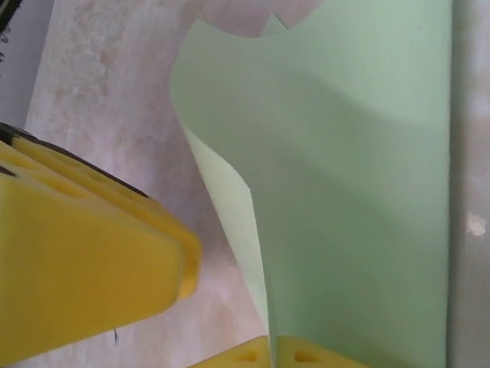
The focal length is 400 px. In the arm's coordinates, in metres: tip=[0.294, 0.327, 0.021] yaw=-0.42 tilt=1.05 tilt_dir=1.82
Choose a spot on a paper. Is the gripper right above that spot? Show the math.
Paper: pixel (358, 160)
Spot straight below the gripper: (279, 356)
Gap right in the picture ≈ 0.020 m
Gap up in the picture ≈ 0.045 m
Picture right, in the arm's axes = (cos(yaw), sin(yaw)) = (cos(-0.42), sin(-0.42)) = (0.913, -0.408)
Picture up, in the arm's axes = (-sin(yaw), cos(yaw)) = (0.408, 0.913)
Move = gap right × picture right + gap up × picture up = 0.020 × (0.913, -0.408) + 0.045 × (0.408, 0.913) = (0.037, 0.033) m
Target = tip + move = (0.294, 0.327) + (0.037, 0.033) = (0.331, 0.360) m
Distance to move = √(0.037² + 0.033²) = 0.050 m
Lined up (within 0.02 m)? 0.050 ≥ 0.02, so no
